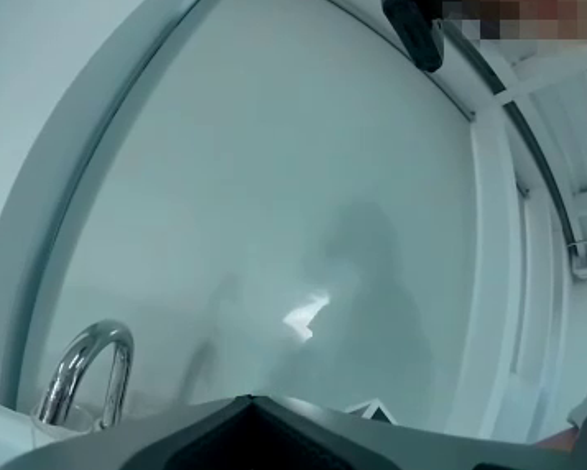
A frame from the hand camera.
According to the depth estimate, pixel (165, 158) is 21 inches from the camera.
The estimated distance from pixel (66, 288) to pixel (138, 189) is 10 inches.
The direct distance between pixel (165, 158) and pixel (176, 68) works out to 12 inches.
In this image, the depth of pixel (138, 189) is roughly 19 inches.
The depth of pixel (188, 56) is 24 inches.
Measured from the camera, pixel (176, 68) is 23 inches away.
